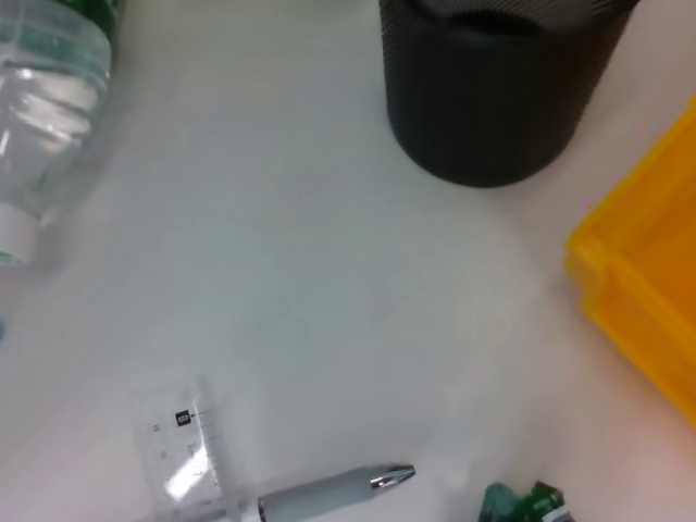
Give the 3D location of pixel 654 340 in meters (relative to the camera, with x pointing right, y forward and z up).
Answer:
(0.091, 0.202, -0.024)

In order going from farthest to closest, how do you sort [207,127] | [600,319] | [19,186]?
[207,127] > [19,186] > [600,319]

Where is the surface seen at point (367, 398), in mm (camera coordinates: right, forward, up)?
(4, 248, -51)

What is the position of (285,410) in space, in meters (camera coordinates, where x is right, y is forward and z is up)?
(-0.026, 0.249, -0.056)

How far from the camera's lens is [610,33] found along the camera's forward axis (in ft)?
0.616

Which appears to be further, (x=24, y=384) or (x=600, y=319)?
(x=24, y=384)

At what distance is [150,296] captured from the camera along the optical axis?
26.8cm

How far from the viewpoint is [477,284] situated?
0.843ft

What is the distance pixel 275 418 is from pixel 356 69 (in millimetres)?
153

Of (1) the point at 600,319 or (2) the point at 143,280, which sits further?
(2) the point at 143,280

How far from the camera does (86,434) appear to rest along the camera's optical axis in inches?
9.98

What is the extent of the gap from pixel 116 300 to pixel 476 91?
0.537ft

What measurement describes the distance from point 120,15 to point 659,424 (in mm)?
275

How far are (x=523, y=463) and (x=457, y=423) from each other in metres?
0.027

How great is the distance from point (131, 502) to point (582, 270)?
0.180 meters

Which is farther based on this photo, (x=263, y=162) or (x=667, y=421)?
(x=263, y=162)

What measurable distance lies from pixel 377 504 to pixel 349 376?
0.152ft

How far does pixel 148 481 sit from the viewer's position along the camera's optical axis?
0.246 m

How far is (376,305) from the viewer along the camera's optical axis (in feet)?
0.849

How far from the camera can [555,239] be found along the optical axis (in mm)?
259

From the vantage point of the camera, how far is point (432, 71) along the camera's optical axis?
20.5 centimetres

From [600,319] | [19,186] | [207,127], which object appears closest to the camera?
[600,319]

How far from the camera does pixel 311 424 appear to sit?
9.72 inches
